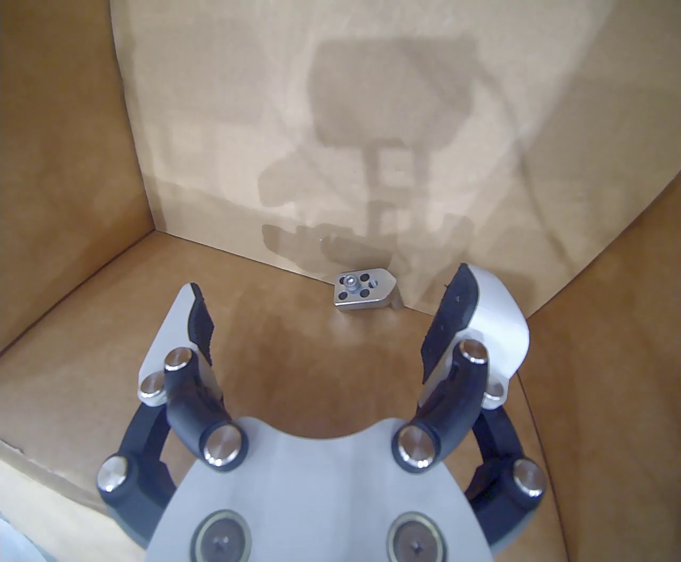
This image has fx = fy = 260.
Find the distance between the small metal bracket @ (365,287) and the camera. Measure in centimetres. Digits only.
16.9
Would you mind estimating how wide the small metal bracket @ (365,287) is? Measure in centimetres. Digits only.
2.6
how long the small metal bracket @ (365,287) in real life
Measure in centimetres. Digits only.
4.3
